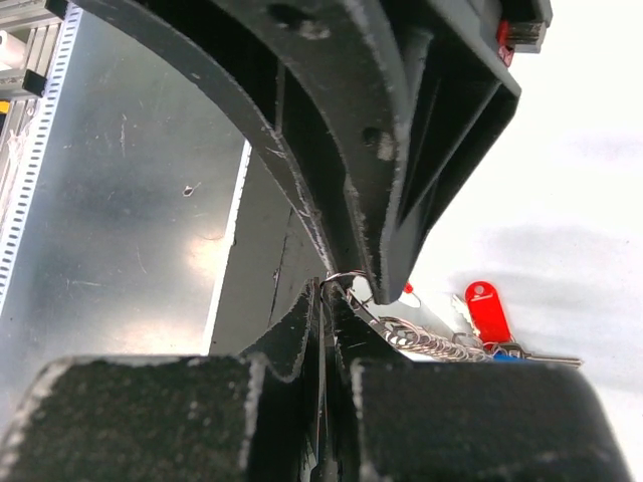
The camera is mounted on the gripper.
How far does the red-headed key at (480, 295) extend at its longest? Measure in mm. Number only.
Answer:
45
Is the red-headed key at (480, 295)'s width bigger than 48 mm?
Answer:
Nope.
At what distance from the camera does the red-headed key at (480, 295) appear? Measure in mm. Number only.
Answer:
284
